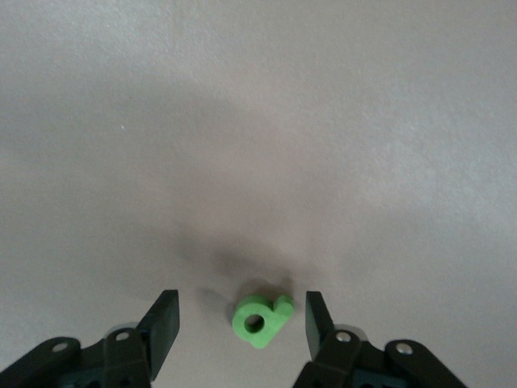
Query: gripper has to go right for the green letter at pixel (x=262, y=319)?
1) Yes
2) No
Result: 1
